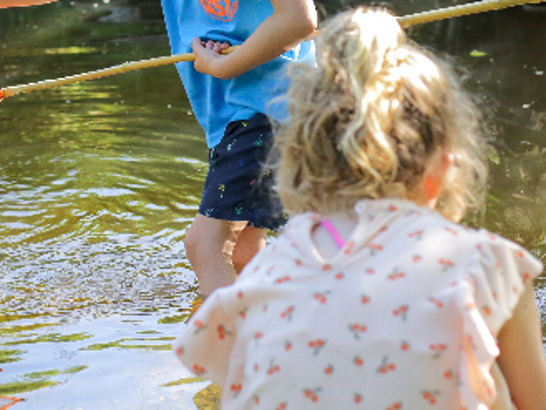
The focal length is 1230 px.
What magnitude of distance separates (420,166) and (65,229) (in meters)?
2.53

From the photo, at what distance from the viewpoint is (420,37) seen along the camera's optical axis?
21.5ft

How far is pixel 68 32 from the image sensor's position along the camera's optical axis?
700 centimetres

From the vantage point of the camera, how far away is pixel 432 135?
66.3 inches

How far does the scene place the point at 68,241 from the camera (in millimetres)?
3951

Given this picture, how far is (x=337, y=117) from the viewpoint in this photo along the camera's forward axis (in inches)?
65.1

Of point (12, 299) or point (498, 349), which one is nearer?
point (498, 349)

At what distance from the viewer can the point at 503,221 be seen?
3966mm

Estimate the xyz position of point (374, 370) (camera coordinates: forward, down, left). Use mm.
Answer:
(1537, 201, -122)

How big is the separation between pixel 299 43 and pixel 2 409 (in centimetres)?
111

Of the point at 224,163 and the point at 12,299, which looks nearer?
the point at 224,163

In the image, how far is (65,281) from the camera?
3.66 meters

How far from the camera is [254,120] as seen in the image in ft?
9.08

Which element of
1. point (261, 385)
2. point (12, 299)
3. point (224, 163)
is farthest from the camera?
point (12, 299)

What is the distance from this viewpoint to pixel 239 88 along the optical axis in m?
2.76

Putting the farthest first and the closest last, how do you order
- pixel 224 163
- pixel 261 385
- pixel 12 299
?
pixel 12 299, pixel 224 163, pixel 261 385

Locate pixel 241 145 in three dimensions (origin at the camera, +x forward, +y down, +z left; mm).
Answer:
(2761, -134, 71)

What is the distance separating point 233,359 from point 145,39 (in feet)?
17.0

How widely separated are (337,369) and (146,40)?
5275 millimetres

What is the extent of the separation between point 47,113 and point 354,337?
3.99 meters

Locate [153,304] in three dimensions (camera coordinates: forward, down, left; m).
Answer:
(3.48, 0.28, 0.34)

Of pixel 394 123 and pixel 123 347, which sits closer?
pixel 394 123

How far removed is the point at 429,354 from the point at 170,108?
3.80 m
